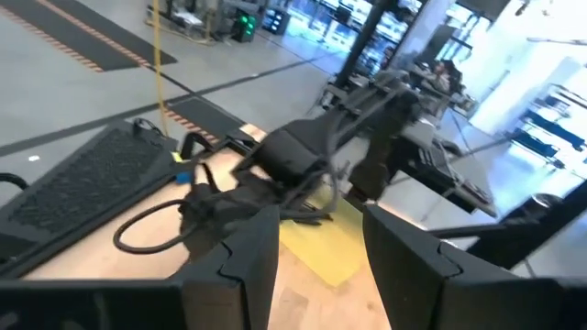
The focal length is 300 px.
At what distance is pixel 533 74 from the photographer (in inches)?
177.37

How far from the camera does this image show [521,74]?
4.548 metres

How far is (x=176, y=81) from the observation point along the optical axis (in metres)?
2.886

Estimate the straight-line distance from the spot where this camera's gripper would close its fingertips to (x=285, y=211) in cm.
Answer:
21.1

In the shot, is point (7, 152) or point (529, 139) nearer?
point (7, 152)

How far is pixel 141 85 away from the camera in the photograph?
8.331ft

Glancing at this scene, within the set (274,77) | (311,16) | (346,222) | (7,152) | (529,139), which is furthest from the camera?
(311,16)

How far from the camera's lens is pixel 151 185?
0.557 metres

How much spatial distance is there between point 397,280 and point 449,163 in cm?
128.3

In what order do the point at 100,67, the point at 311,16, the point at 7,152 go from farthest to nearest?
the point at 311,16 → the point at 100,67 → the point at 7,152

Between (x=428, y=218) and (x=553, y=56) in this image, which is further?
(x=553, y=56)

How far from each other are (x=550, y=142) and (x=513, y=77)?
3.838 ft

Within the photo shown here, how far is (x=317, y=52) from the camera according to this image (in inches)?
220.70

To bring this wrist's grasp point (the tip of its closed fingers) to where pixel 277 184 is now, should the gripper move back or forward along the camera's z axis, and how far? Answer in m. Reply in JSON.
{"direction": "forward", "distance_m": 0.215}

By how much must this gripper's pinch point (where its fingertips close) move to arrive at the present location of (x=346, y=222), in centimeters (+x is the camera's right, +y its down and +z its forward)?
(11.4, 11.5, 62.0)

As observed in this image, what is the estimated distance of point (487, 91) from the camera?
15.651 feet

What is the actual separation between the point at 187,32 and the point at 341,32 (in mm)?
2767

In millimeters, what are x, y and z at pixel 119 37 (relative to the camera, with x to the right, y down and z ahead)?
(-1851, -1375, 3092)

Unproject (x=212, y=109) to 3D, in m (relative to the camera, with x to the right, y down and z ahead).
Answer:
(-0.772, -0.540, 2.747)

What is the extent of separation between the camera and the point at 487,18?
14.503 ft

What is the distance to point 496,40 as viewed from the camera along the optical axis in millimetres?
4484

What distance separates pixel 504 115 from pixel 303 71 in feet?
11.144

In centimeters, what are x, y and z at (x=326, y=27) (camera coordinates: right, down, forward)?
(57.8, -260.4, 546.8)

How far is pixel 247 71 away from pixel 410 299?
4.127 meters

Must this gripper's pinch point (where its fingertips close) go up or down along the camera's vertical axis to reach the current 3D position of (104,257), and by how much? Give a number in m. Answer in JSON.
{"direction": "down", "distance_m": 0.111}

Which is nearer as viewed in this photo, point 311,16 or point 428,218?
point 428,218

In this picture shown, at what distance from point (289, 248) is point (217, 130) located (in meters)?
2.062
